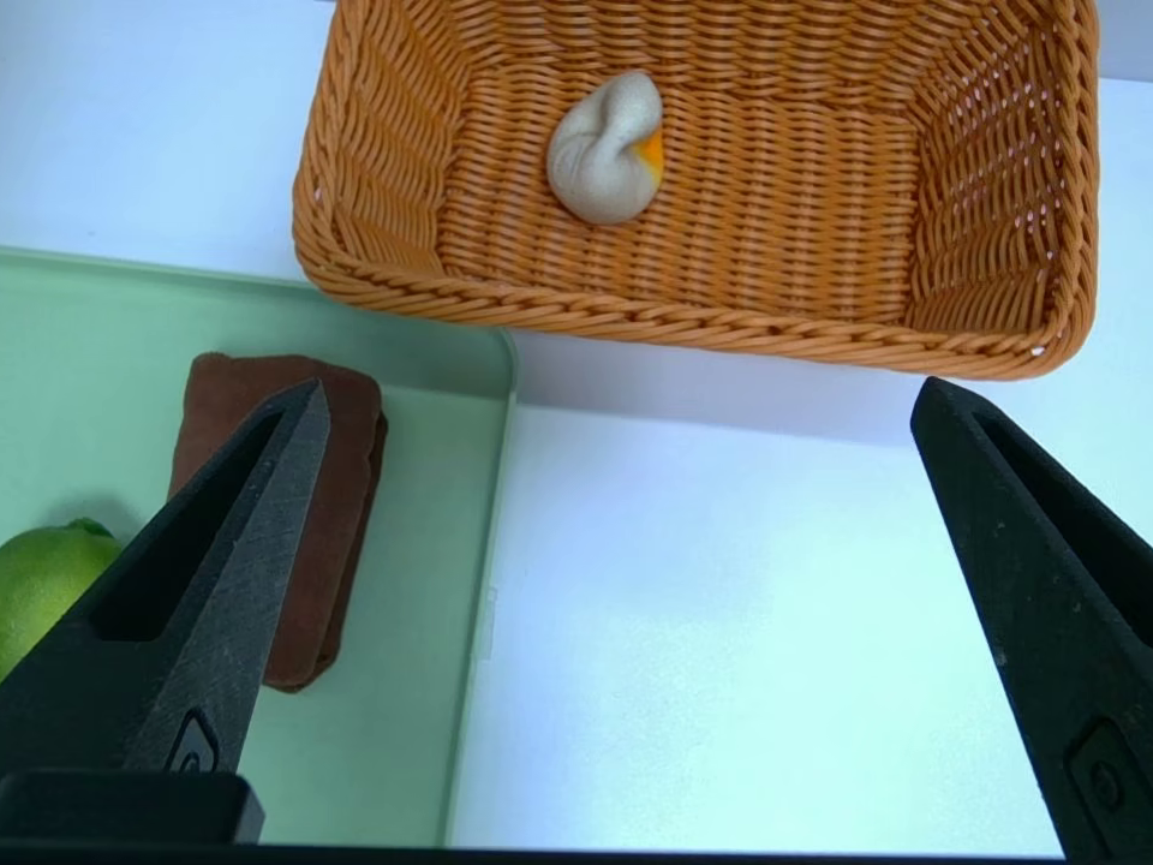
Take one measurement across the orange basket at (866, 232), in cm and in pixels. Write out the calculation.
True span ≈ 29.7 cm
Edges: (294, 189), (1095, 189)
Span in the image = 1095 - 294 = 801 px
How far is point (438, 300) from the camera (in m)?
0.284
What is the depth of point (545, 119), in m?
0.382
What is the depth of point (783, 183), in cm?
37.3
